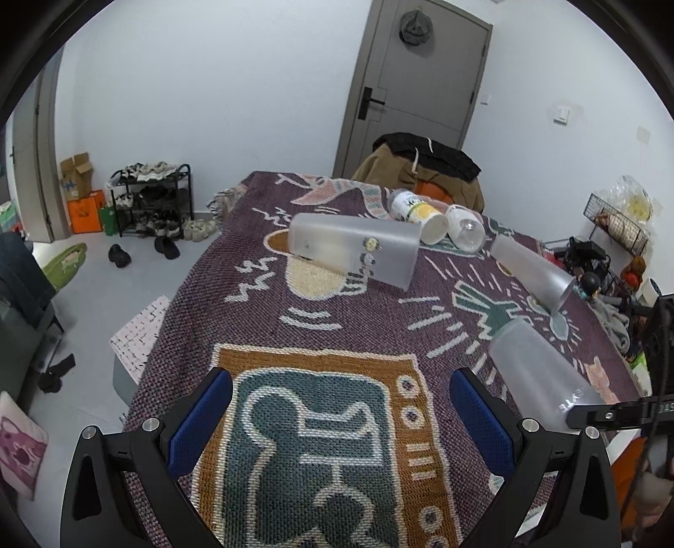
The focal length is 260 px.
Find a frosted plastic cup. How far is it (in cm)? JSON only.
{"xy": [373, 248], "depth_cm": 27.6}
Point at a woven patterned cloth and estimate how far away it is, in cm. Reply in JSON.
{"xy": [340, 440], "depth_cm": 16.5}
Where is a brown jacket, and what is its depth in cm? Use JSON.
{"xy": [382, 168], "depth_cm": 99.4}
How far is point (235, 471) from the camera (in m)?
0.131
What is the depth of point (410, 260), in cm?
26.6
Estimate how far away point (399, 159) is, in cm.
98.6
